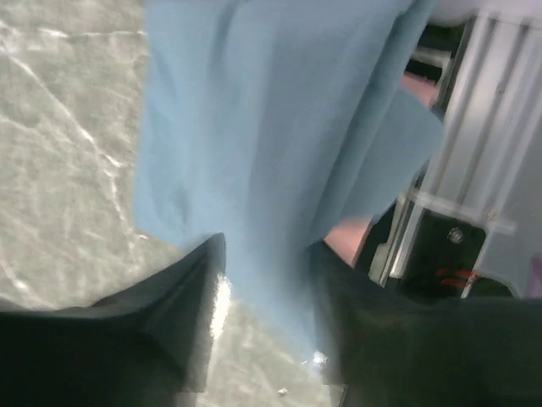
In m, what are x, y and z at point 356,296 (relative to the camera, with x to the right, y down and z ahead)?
(0.019, 0.023, 0.080)

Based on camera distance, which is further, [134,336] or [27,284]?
[27,284]

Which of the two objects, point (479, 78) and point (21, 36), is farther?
point (21, 36)

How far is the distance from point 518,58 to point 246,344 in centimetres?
42.5

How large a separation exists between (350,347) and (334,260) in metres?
0.04

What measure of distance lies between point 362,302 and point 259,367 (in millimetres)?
392

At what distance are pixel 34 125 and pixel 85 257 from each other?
0.537 ft

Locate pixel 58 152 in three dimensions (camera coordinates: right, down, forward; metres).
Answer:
(-0.253, -0.057, 0.379)

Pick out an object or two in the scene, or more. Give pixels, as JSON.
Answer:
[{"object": "blue cloth", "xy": [271, 127]}]

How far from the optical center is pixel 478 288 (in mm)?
366

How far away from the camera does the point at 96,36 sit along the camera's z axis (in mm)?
346

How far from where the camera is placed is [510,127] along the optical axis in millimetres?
327

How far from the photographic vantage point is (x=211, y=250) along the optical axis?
126mm

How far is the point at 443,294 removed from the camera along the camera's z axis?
0.34 meters

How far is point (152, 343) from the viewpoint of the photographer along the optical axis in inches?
2.72

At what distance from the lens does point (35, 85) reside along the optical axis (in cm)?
36.4

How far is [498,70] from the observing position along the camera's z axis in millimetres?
316
